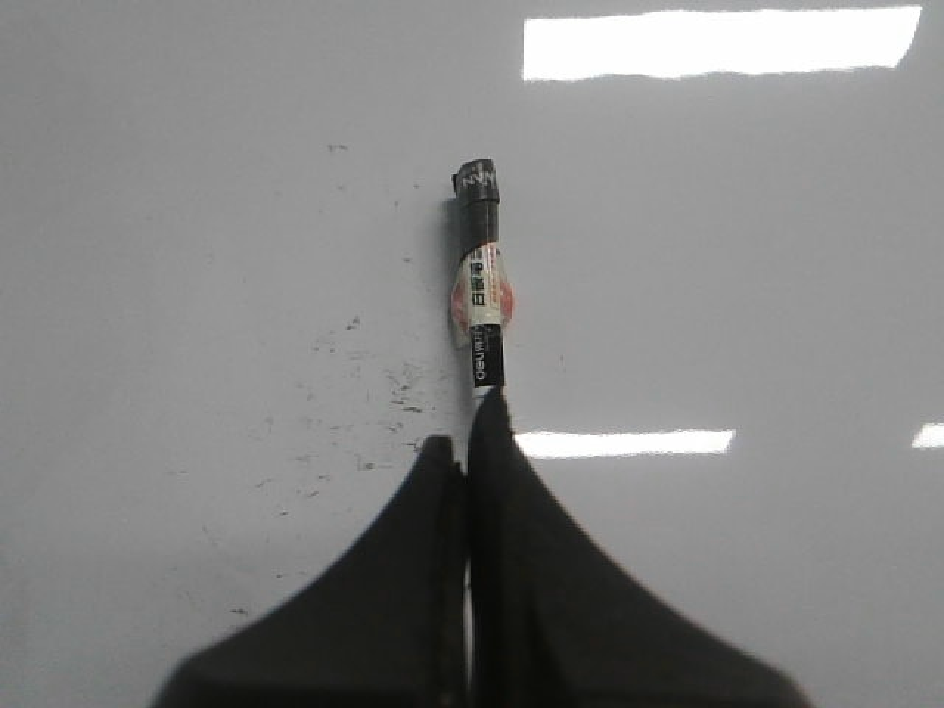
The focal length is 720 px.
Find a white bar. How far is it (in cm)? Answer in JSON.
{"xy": [664, 44], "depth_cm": 38.4}
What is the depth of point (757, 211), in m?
0.367
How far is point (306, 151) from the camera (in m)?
0.365
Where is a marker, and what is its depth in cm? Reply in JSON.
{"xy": [483, 301], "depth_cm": 32.5}
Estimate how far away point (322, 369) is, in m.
0.342
